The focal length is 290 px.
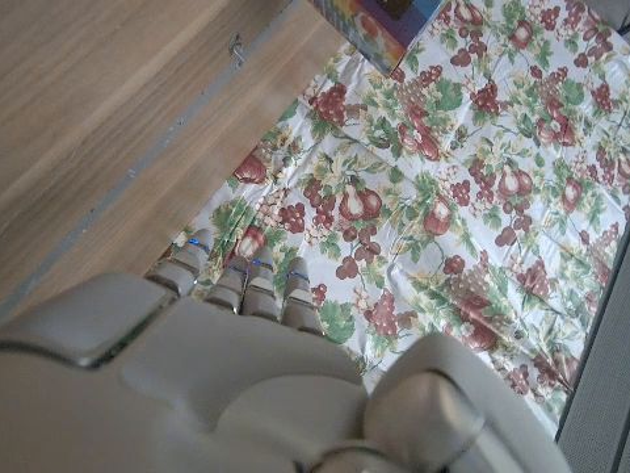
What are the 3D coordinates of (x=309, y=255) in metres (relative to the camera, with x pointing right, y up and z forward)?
(-0.012, -0.033, 0.544)

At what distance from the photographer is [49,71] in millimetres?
140

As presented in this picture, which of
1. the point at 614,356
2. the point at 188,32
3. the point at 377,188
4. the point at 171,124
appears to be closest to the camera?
the point at 188,32

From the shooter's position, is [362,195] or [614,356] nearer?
[362,195]

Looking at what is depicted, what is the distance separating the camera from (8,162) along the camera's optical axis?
0.492 feet

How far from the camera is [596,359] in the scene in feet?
3.802

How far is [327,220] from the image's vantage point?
0.579 meters

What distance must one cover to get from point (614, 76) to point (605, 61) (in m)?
0.050

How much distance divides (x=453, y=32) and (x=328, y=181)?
493 millimetres

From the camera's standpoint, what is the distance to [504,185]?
69.4cm

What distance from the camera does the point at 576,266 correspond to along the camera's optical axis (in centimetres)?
70.5

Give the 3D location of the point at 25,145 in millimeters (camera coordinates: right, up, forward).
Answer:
(-154, 45, 152)

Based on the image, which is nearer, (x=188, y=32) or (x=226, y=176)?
(x=188, y=32)

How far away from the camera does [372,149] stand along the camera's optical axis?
0.594 metres

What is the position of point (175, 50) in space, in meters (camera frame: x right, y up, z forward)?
(-0.098, 0.120, 0.205)

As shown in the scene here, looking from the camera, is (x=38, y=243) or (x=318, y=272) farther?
(x=318, y=272)

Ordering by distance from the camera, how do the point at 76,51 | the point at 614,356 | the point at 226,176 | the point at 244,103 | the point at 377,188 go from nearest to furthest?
1. the point at 76,51
2. the point at 244,103
3. the point at 226,176
4. the point at 377,188
5. the point at 614,356

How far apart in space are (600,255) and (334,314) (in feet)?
2.289

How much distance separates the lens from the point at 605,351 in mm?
1153

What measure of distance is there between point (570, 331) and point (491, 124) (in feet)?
1.561

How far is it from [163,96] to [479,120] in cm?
71.7

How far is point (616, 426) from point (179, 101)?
61.27 inches

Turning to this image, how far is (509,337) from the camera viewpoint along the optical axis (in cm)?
62.0
